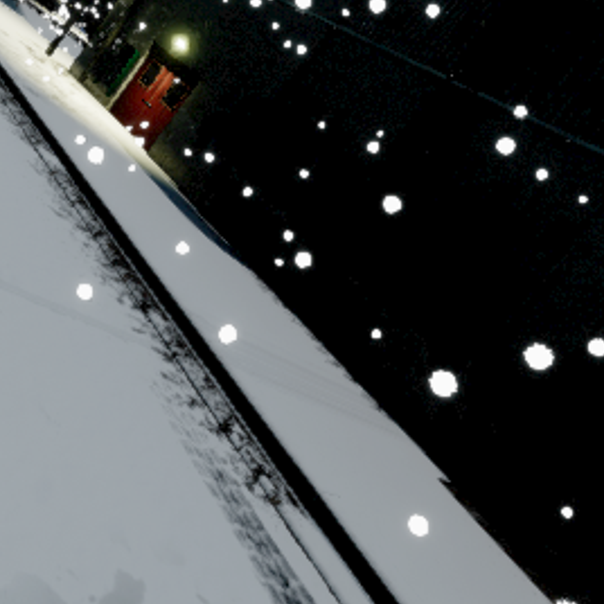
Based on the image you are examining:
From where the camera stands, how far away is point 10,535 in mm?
3738

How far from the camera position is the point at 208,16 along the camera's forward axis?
18120mm

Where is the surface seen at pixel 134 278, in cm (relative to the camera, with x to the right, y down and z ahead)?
(-210, -30, 876)

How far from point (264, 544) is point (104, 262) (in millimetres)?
4258

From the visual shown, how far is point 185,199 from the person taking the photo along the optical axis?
51.7ft

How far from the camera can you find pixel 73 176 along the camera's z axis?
1077 cm

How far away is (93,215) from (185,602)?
6.60m

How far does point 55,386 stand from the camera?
5322 mm

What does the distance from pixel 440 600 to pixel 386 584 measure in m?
0.81

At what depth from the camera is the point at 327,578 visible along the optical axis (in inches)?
239

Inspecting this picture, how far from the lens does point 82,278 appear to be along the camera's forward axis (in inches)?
301

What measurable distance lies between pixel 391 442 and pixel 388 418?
1229mm

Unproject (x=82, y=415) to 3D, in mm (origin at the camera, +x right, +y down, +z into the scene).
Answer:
(-1651, 838, 5303)

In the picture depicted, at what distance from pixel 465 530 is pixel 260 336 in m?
3.28

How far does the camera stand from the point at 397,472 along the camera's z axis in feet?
30.5

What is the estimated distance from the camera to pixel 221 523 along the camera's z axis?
5.61 meters

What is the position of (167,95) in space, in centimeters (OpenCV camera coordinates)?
(-355, -546, 1826)

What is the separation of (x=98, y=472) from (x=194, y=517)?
0.88 metres
